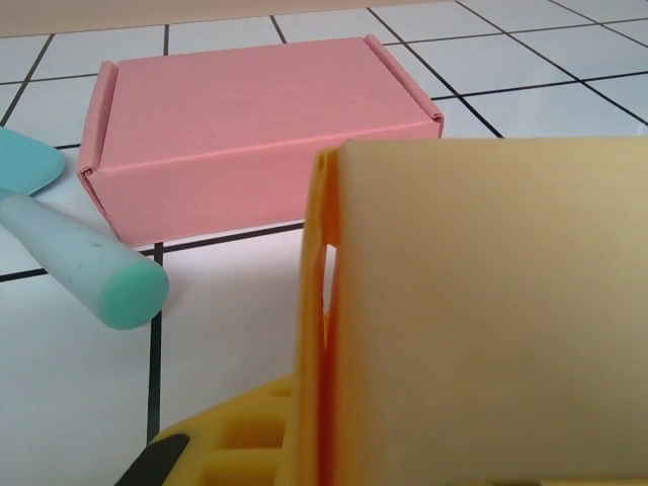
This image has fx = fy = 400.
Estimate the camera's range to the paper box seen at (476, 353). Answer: 5.6cm.
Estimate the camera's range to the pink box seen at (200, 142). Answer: 16.5cm.
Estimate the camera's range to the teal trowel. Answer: 12.8cm.
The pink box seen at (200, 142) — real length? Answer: 15.3cm.
